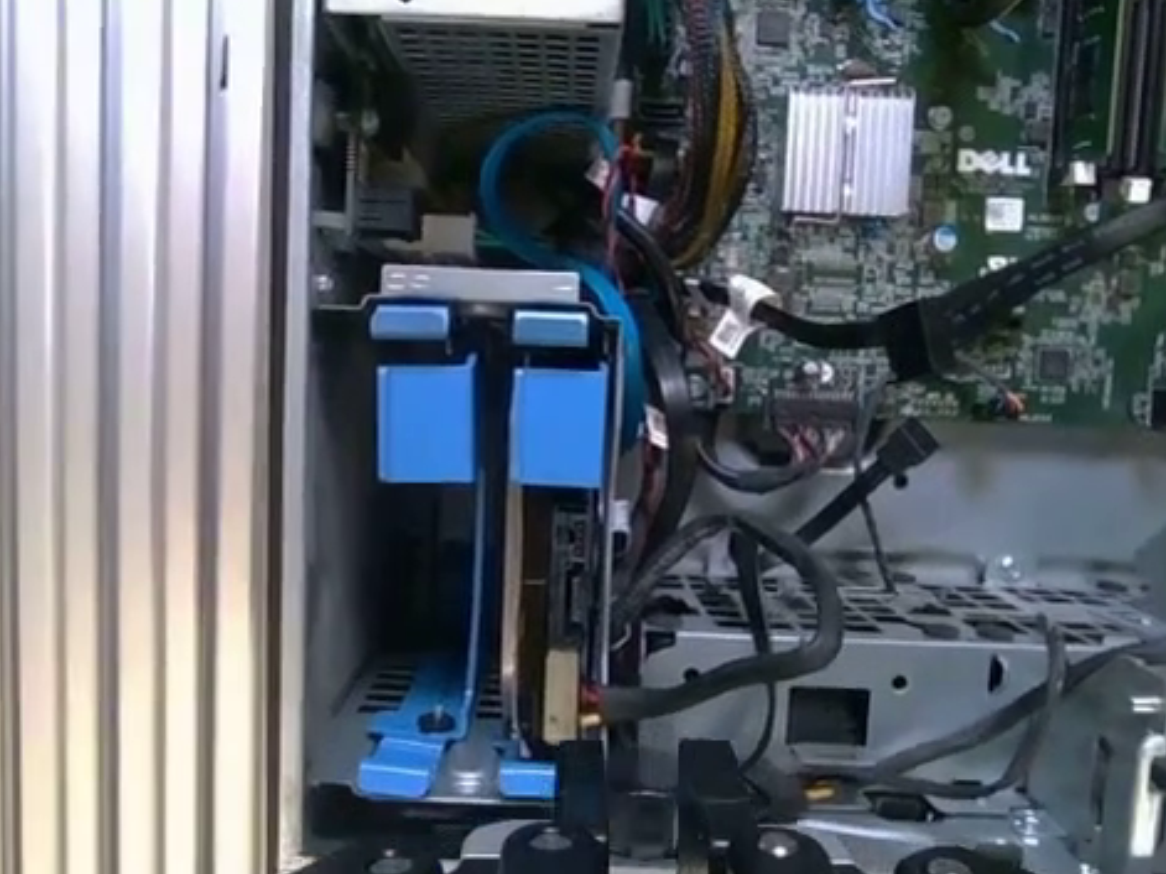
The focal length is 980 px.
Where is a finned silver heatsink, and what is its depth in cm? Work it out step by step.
Position in the image: (847, 134)
Edges: (785, 149), (912, 156)
Apparent size = √((912 − 785)² + (156 − 149)²) = 127 px
Physical size ≈ 4.4 cm
Depth = focal length × physical size ÷ apparent size = 980 × 4.4 ÷ 127 = 34.0 cm
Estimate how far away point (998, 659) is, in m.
0.281
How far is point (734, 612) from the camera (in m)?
0.309
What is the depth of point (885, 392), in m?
0.353
